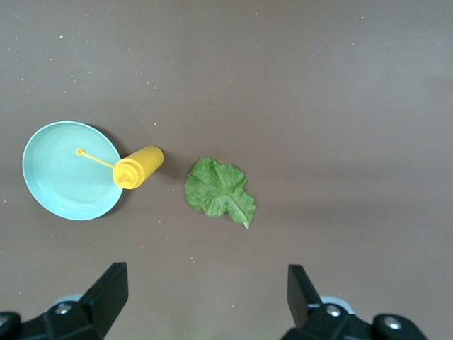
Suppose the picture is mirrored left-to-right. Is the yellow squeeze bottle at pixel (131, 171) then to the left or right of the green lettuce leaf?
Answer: right
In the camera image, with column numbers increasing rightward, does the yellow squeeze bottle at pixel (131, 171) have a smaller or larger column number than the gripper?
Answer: smaller
